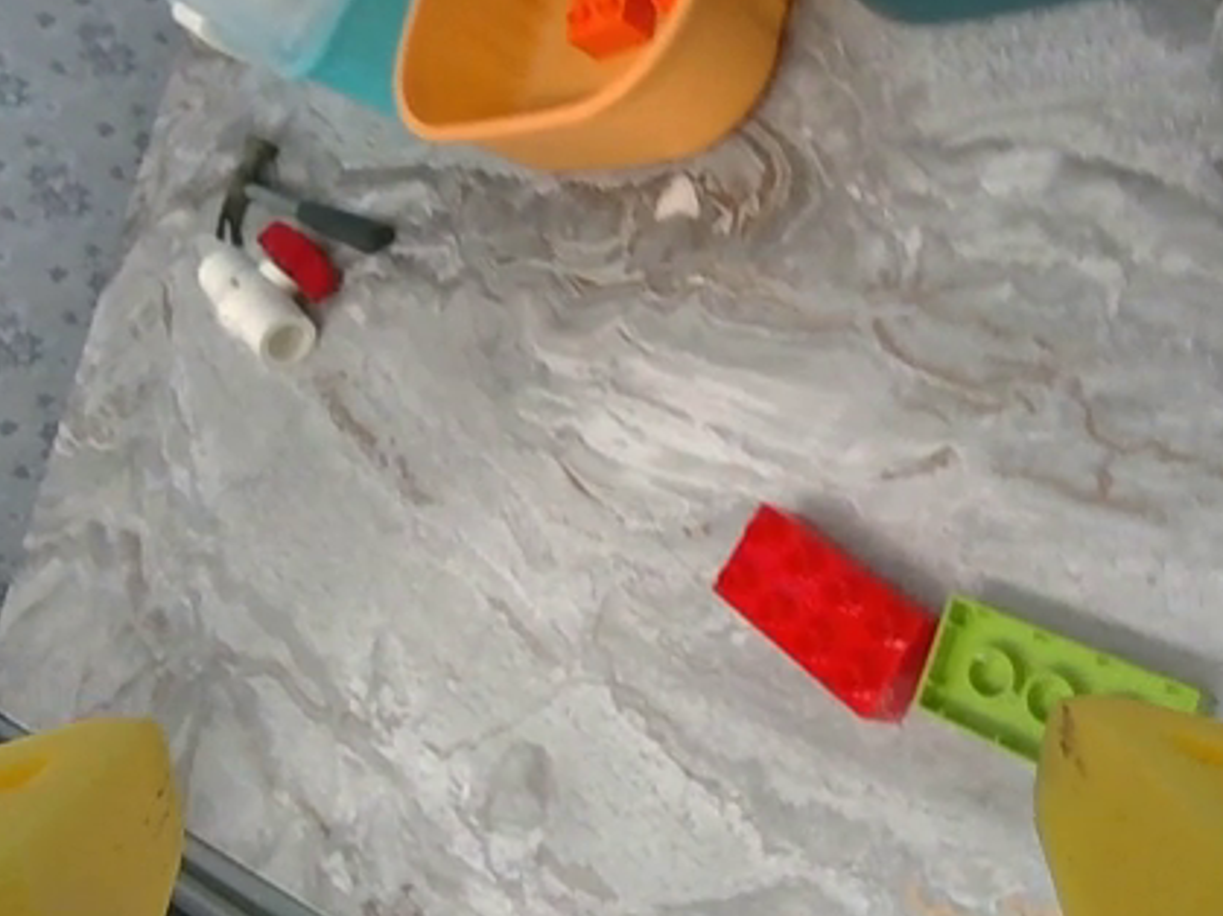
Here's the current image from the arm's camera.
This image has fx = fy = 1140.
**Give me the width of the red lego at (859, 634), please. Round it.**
3 cm

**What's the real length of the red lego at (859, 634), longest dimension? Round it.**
6 cm

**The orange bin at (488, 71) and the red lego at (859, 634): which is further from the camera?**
The orange bin

